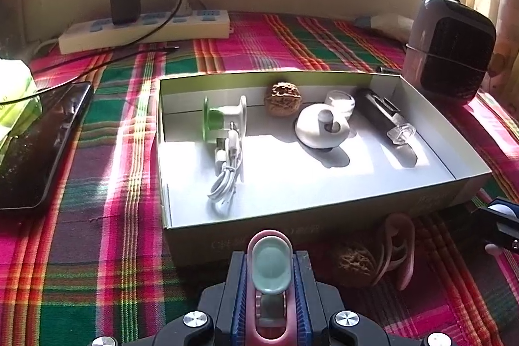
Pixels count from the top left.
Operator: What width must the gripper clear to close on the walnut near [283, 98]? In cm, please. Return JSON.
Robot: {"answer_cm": 3.1}
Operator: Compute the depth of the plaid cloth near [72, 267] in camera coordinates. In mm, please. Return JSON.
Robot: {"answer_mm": 143}
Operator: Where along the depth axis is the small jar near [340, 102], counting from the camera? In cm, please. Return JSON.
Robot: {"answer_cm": 25.6}
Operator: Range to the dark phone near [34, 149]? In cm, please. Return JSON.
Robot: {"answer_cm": 18.7}
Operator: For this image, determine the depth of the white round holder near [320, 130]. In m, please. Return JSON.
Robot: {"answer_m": 0.227}
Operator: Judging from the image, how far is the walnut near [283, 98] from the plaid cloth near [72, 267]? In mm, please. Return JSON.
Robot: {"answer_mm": 198}
